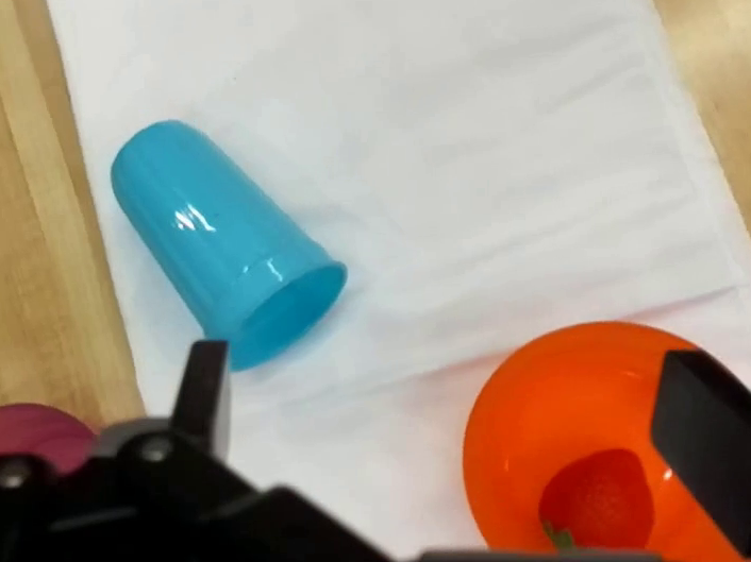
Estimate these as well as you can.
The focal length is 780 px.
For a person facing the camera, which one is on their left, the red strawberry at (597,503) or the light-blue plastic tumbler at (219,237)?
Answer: The red strawberry.
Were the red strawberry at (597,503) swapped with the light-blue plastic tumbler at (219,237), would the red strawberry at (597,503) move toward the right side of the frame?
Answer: No.
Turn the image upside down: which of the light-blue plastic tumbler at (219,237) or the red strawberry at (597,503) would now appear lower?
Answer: The light-blue plastic tumbler.
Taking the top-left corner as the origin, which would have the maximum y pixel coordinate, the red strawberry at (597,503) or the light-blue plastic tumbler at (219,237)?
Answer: The red strawberry.
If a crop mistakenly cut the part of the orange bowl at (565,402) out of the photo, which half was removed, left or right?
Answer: Right.
